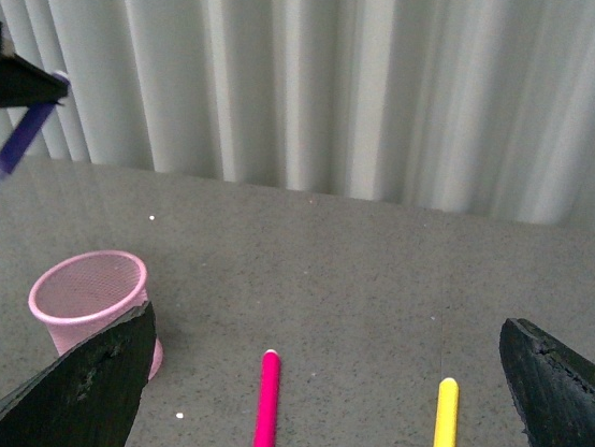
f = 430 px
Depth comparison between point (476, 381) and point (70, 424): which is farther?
point (476, 381)
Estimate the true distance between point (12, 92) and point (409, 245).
45.7 cm
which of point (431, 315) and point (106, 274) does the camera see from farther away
point (431, 315)
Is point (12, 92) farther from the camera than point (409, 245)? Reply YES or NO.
NO
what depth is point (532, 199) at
62.0 cm
